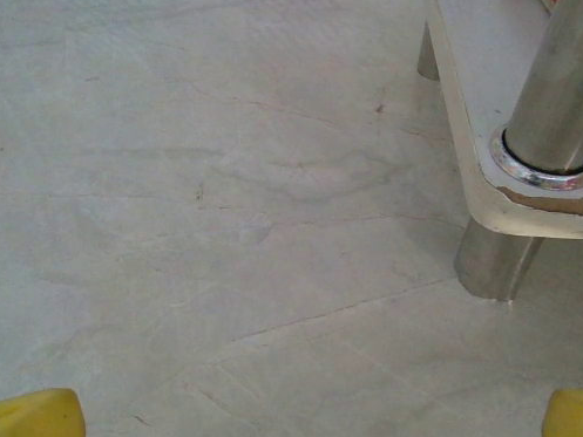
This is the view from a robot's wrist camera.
Q: The spot at pixel 34,267 or the spot at pixel 194,396: which one is farther away from the camera?
A: The spot at pixel 34,267.
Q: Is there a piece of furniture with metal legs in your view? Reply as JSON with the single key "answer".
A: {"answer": "yes"}
Q: What's the distance to the chrome leg at 567,76 from the camera position?
A: About 0.110 m.
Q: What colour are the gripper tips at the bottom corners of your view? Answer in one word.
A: Yellow
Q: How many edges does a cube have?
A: 12 edges
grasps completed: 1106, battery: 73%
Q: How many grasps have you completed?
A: 1106 grasps
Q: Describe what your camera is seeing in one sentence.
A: A pale, veined stone-like floor with the worn corner of a low white shelf on shiny metal legs at the right, and the tips of a gripper at the bottom corners.
